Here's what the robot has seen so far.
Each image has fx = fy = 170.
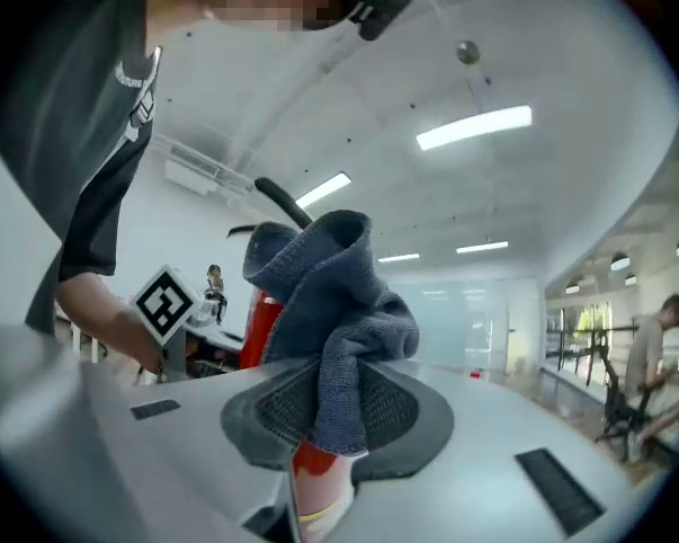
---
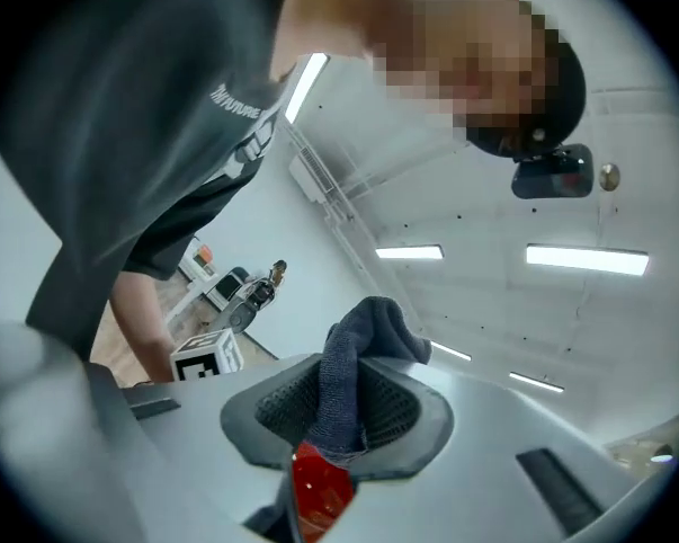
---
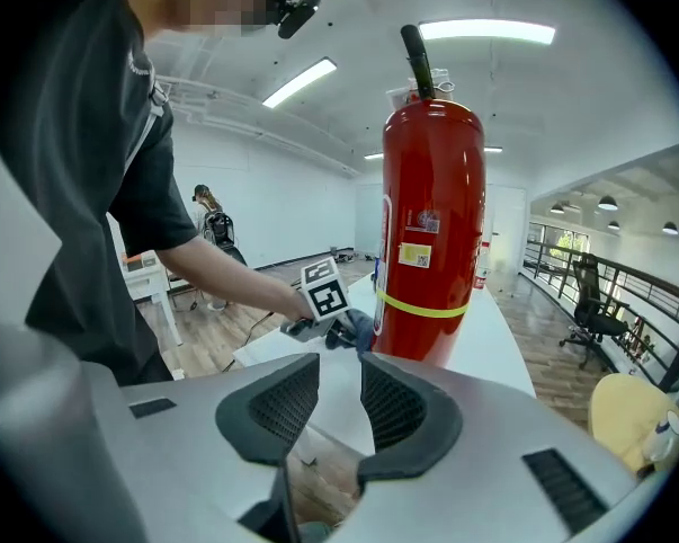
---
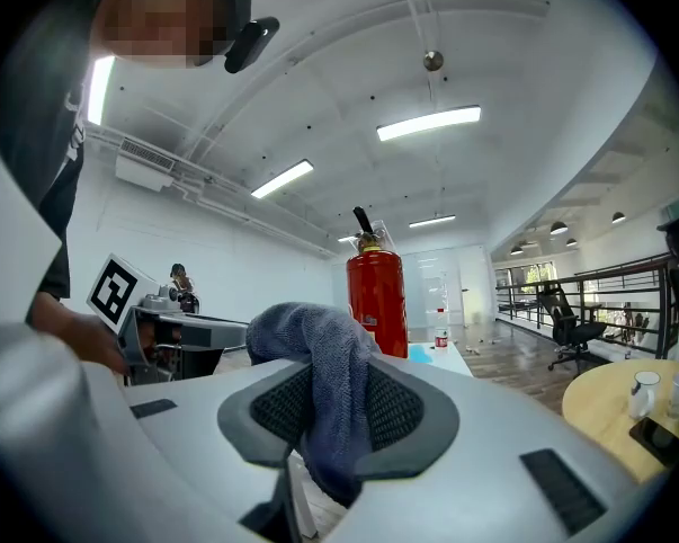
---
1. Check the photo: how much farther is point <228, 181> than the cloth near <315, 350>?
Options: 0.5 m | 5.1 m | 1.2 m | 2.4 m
2.4 m
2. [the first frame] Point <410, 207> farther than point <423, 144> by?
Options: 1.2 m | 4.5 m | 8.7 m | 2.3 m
2.3 m
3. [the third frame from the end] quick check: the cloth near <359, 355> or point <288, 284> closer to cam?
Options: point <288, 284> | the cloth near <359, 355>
the cloth near <359, 355>
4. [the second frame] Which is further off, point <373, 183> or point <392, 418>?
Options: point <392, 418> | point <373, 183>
point <373, 183>
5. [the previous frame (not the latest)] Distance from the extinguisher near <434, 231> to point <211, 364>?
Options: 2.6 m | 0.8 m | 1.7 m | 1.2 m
1.7 m
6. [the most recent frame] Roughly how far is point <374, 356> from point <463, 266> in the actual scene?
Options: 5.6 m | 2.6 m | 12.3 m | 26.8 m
5.6 m
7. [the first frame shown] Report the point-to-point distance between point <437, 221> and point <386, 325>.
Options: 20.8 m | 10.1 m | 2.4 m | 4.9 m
4.9 m
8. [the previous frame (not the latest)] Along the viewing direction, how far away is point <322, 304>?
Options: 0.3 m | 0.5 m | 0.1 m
0.3 m
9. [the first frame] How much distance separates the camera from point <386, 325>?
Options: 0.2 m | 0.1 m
0.1 m
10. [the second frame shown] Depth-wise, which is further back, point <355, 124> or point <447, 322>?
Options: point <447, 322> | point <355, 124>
point <447, 322>
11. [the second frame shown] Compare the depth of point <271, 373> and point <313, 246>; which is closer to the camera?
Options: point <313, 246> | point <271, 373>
point <271, 373>
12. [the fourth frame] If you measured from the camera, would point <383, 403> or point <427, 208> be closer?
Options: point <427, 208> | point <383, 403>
point <383, 403>
